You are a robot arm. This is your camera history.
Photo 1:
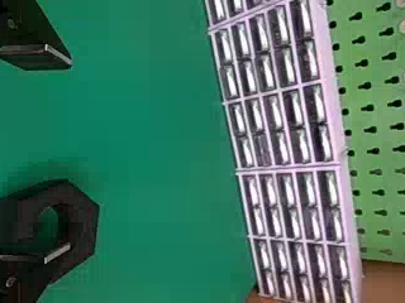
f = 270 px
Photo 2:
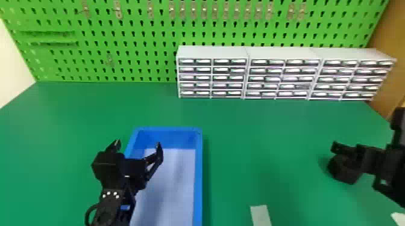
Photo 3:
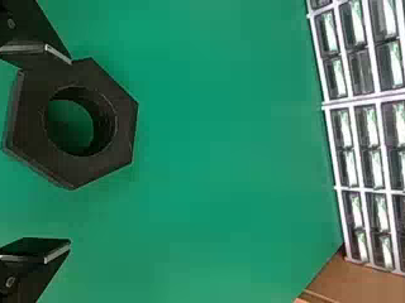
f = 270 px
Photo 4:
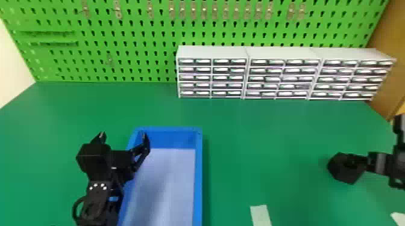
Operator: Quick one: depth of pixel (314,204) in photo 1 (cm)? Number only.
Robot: 57
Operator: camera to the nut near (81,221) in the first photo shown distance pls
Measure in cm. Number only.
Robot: 28
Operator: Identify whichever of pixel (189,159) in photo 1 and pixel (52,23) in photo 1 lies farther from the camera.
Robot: pixel (189,159) in photo 1
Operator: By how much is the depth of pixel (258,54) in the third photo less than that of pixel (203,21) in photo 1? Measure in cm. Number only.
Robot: 21
